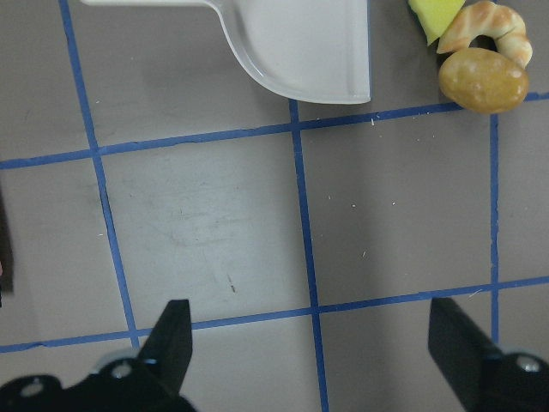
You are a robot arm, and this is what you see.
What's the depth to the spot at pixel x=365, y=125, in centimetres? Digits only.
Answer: 47.8
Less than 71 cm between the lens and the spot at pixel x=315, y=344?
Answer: yep
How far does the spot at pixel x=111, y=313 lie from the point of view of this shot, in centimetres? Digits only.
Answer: 51.3
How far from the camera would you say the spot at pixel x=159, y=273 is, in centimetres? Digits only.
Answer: 50.4
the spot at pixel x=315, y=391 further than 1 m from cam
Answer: nope
